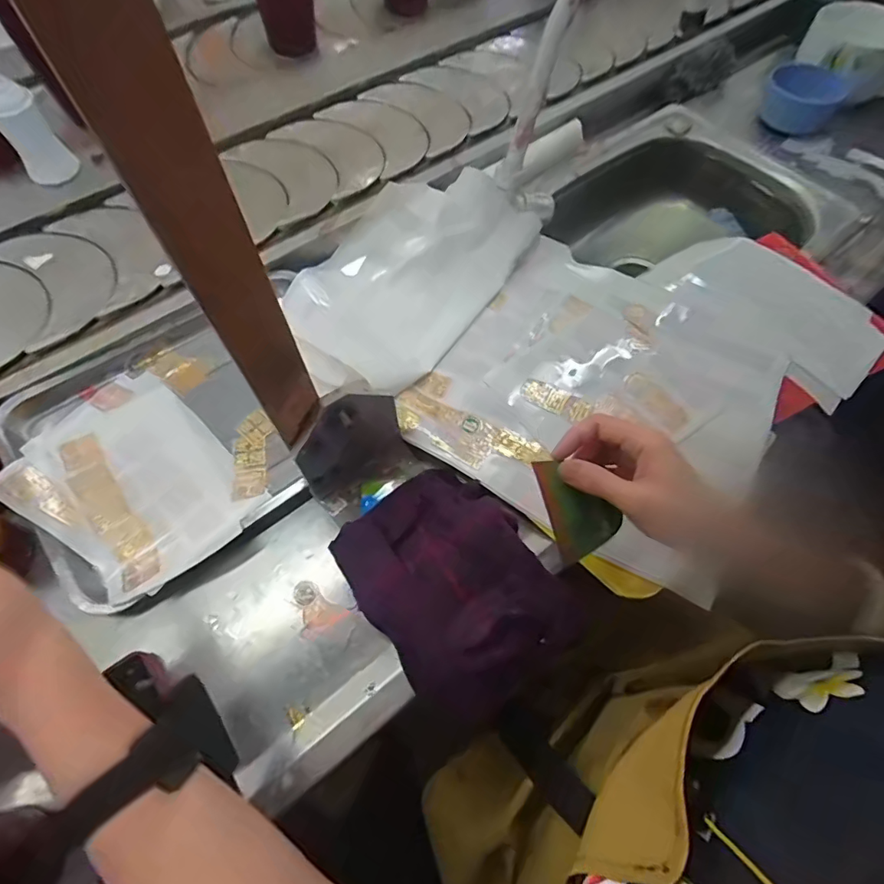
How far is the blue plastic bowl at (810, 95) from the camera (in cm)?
80.9
